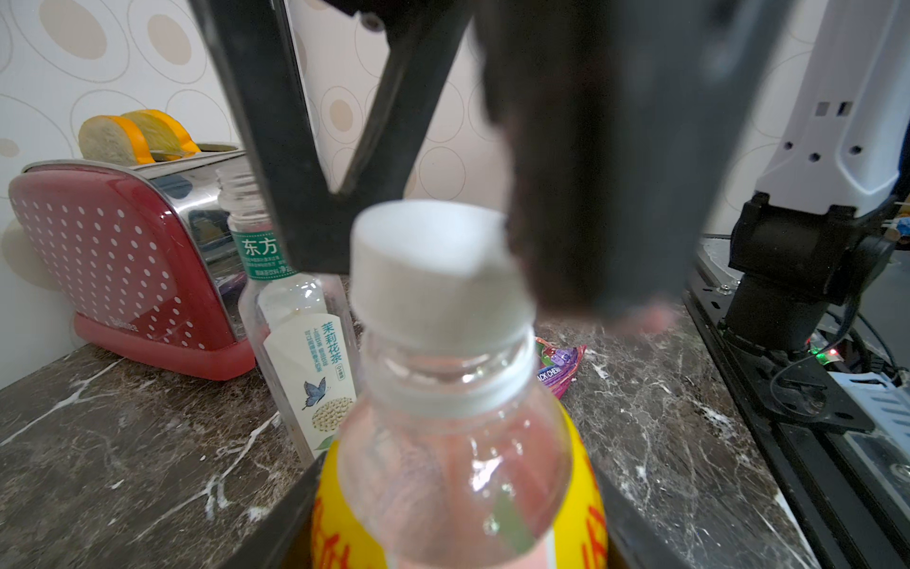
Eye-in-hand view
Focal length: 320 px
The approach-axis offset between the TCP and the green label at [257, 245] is 10 centimeters.
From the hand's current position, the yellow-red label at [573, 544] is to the right.
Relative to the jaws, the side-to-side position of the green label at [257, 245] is 11 centimeters left.
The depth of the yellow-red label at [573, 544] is 6 centimeters.
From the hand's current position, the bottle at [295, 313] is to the left.
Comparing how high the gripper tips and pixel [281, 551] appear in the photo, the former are higher.
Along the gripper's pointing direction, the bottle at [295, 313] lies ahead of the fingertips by 10 centimeters.
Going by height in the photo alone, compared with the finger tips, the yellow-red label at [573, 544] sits lower.
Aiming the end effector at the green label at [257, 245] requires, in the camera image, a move up.
